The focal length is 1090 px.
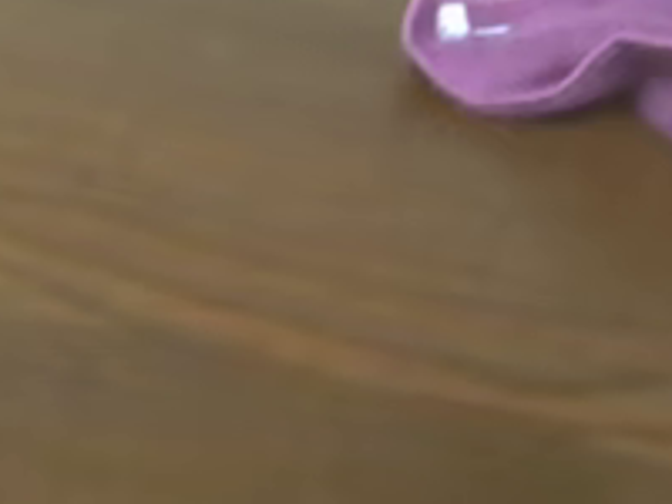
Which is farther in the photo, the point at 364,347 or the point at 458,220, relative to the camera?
the point at 458,220

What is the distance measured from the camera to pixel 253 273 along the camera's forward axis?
1.194ft

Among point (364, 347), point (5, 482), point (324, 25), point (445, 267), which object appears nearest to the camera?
point (5, 482)

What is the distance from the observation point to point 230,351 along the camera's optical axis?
0.335 m

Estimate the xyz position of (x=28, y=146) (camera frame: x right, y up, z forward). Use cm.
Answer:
(-11.4, 3.9, 39.4)

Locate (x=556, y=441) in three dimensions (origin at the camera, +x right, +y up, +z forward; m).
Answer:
(0.064, -0.056, 0.330)

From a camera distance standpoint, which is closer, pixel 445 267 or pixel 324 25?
pixel 445 267

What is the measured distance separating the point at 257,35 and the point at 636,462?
254 mm

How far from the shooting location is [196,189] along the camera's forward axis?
39.2 cm

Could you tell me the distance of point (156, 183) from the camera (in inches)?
15.43

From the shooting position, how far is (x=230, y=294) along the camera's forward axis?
0.353 metres

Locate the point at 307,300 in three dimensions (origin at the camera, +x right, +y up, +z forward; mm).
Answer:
(-10, -16, 359)

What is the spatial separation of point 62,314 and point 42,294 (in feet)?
0.036

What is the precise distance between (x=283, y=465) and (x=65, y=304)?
0.088 m

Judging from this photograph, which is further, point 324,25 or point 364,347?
point 324,25

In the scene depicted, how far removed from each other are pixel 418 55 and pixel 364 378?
180 mm

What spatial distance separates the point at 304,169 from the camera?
413mm

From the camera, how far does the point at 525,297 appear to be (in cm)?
38.0

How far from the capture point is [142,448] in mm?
300

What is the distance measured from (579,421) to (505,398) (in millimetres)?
23

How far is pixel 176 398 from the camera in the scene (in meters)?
0.316

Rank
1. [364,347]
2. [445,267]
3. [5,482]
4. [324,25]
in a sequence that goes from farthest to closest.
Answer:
[324,25]
[445,267]
[364,347]
[5,482]

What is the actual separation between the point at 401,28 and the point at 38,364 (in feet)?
0.871
